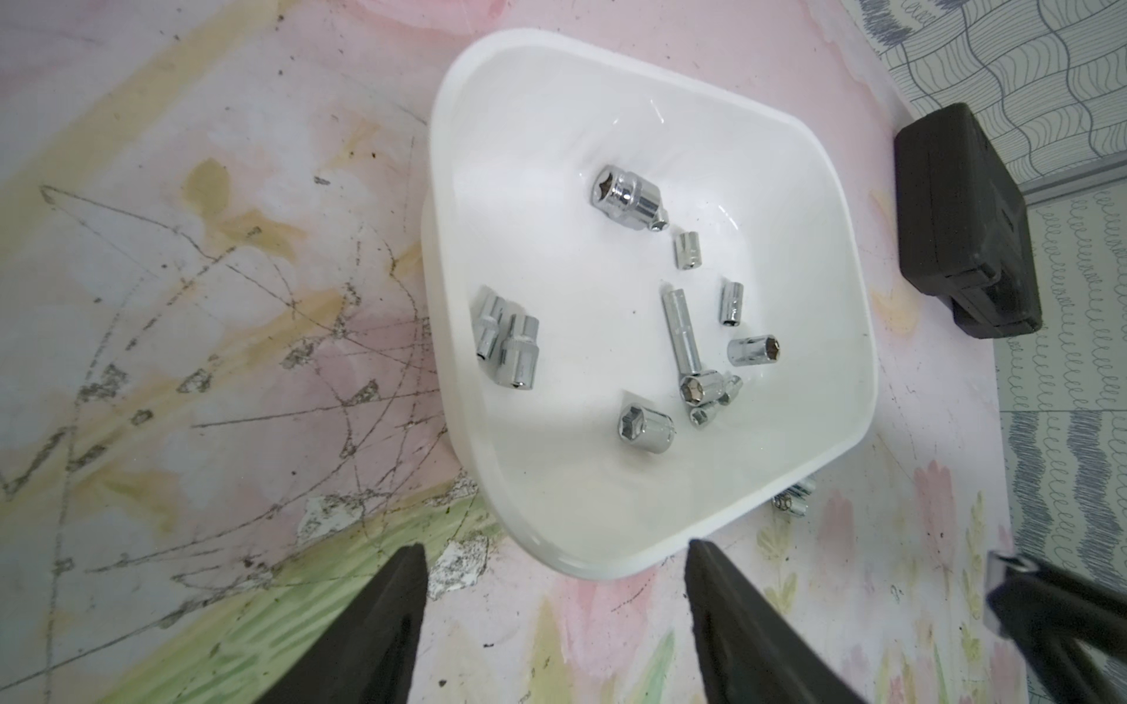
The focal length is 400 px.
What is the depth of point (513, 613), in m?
0.168
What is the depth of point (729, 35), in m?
0.312
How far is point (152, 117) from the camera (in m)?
0.129
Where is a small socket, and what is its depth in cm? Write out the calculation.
Pixel: (753, 350)
Edges: (727, 354), (779, 348)
Apparent span = √((779 - 727)² + (354 - 348)²) = 52 px
Real span ≈ 3.3 cm
Distance from the camera = focal length · real span / apparent span = 400 · 3.3 / 52 = 25.4 cm
